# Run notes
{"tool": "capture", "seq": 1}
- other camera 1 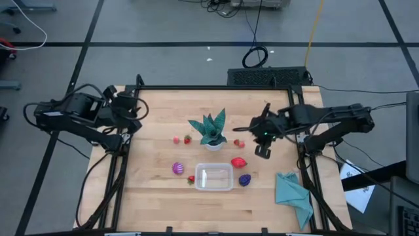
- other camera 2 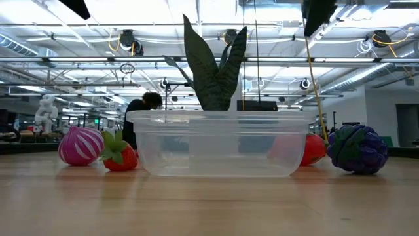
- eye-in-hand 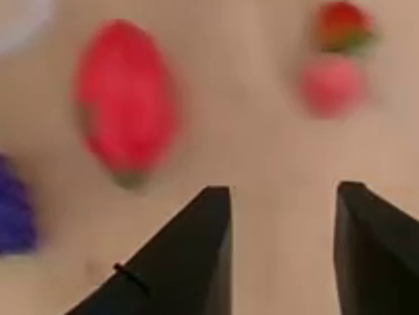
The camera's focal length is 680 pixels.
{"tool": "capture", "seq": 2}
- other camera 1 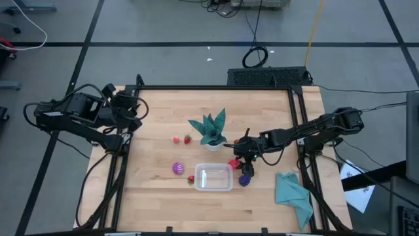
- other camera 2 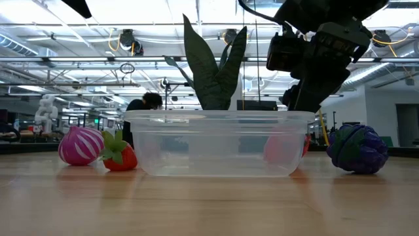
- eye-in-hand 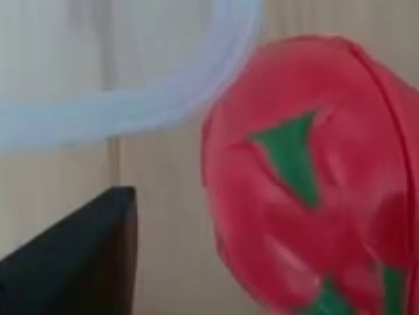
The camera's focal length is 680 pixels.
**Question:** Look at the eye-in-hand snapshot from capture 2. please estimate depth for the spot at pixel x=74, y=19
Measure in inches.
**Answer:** Approximately 7.5 inches.

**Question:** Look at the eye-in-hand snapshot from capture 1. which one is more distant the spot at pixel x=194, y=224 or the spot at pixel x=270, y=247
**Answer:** The spot at pixel x=270, y=247.

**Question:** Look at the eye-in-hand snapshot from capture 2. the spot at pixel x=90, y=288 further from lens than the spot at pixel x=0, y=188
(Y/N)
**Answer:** N

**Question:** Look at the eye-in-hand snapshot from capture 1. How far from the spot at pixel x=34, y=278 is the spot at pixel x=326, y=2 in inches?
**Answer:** Best guess: 7.8 inches.

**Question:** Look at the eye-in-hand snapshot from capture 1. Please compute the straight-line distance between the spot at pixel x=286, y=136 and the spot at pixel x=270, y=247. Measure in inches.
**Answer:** Approximately 2.1 inches.

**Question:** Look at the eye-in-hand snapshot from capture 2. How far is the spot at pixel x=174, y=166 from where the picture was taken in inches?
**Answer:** About 6.9 inches.

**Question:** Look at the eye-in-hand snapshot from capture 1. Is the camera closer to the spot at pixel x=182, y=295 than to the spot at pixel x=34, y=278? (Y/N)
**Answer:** Y

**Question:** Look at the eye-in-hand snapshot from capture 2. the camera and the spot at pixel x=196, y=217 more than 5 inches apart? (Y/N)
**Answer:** Y

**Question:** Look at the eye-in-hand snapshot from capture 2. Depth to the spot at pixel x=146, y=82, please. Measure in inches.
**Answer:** That's 7.1 inches.

